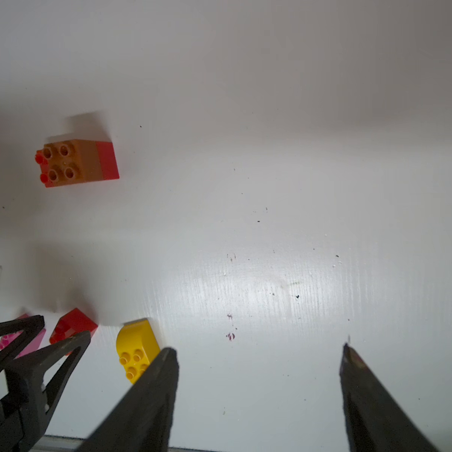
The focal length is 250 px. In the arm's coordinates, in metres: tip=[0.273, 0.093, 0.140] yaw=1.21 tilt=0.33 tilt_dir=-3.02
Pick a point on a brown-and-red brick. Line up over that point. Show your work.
Brown-and-red brick: pixel (78, 162)
Spot straight below the gripper: (279, 257)
Offset right in the picture ≈ -0.162 m
Offset up in the picture ≈ 0.075 m
Picture right, in the arm's axes = (cos(yaw), sin(yaw)) = (cos(1.21), sin(1.21)) = (0.353, 0.936)
Picture up, in the arm's axes = (-sin(yaw), cos(yaw)) = (-0.936, 0.353)
Move = offset right × picture right + offset up × picture up = -0.162 × (0.353, 0.936) + 0.075 × (-0.936, 0.353) = (-0.127, -0.125) m
Goal = tip + move = (0.273, 0.093) + (-0.127, -0.125) = (0.146, -0.032) m
Length of the move = √((-0.127)² + (-0.125)²) = 0.178 m
Lined up before the move (within 0.02 m)? 0.178 ≥ 0.02, so no
